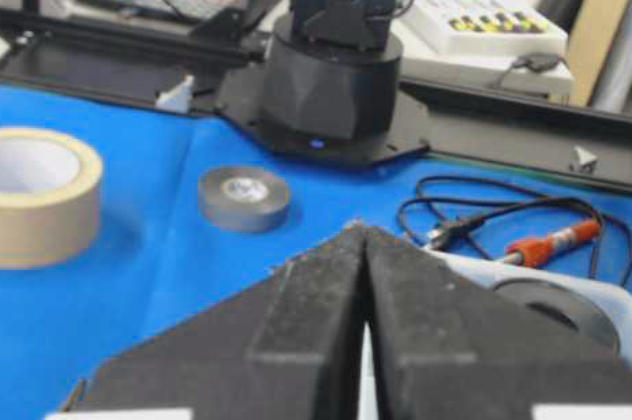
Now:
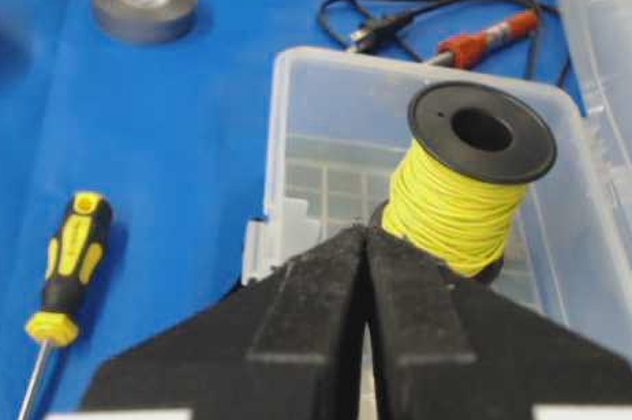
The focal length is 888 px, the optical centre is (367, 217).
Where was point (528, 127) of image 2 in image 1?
[593, 321]
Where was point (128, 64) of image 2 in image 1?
[227, 250]
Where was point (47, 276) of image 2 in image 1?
out of view
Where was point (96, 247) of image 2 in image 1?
hidden
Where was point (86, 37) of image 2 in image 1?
[191, 224]
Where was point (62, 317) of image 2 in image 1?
out of view
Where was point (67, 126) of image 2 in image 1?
[170, 301]
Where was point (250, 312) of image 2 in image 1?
on the gripper
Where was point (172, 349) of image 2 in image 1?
on the gripper
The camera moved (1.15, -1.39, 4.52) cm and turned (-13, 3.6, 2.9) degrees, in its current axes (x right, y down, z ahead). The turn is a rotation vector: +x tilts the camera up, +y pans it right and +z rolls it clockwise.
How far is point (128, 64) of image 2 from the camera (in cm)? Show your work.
In image 1: (227, 250)
Lens distortion: small
With the camera's turn undone = (227, 250) rotated by (13, -3.6, -2.9) degrees = (163, 54)
Disparity in x = 163 − 128 = 35 px
Pixels from centre = 163 − 367 = -204 px
Depth = (focal length × move right − pixels from centre × move ahead) / disparity = (888 × 1.15 − (-204) × 4.52) / 35 = (1021.2 − (-922.08)) / 35 = 1943.28 / 35 = 55.5 cm
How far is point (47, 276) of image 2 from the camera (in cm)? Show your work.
In image 1: out of view, so can't triangulate
Depth by eye ≈ 41.6 cm
